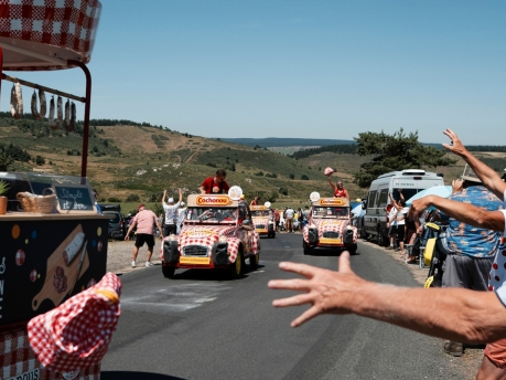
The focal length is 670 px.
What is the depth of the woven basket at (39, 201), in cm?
419.9
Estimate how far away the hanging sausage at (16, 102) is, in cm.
465.6
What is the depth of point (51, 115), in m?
5.188
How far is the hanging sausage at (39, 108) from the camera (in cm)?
496.5
